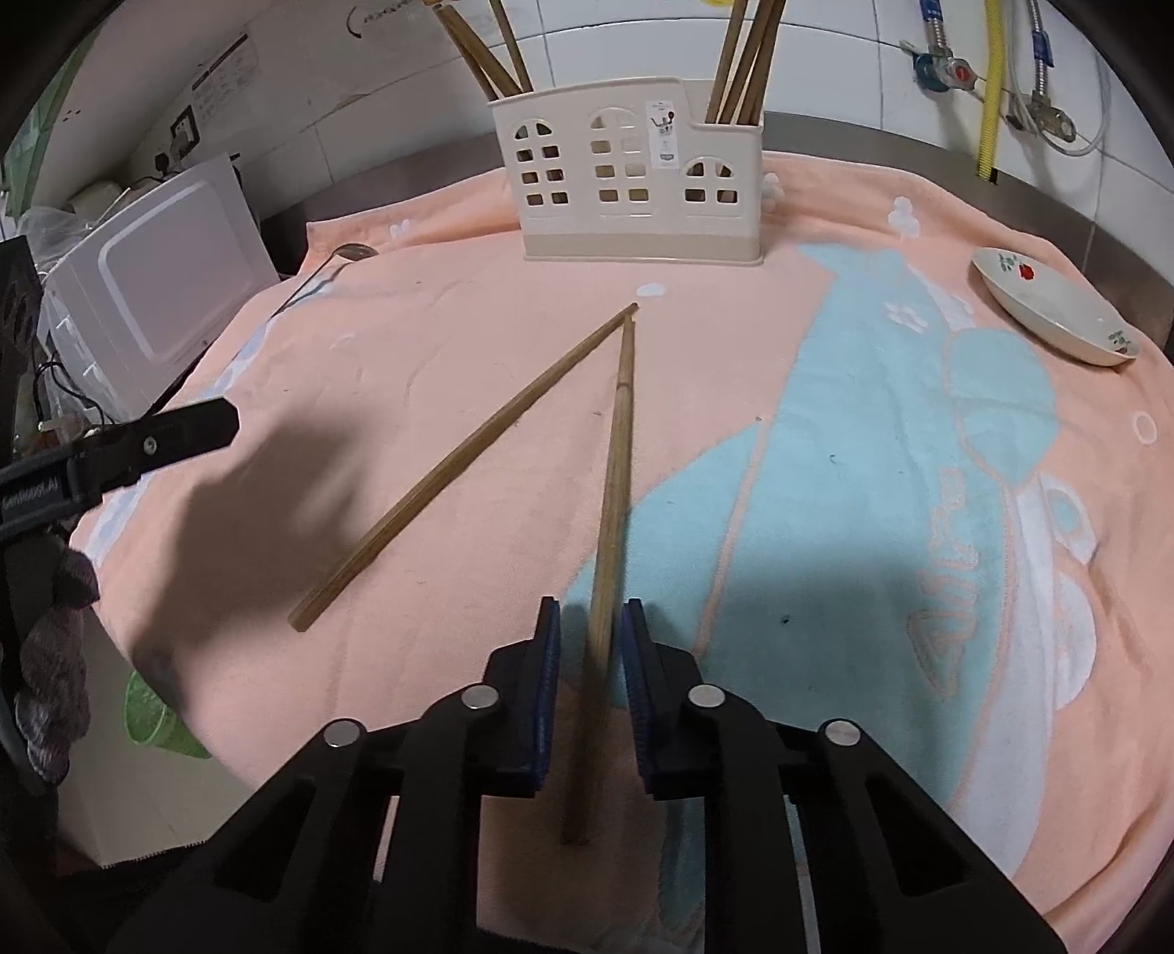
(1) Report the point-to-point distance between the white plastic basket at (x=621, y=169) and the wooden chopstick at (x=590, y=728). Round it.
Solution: 0.32 metres.
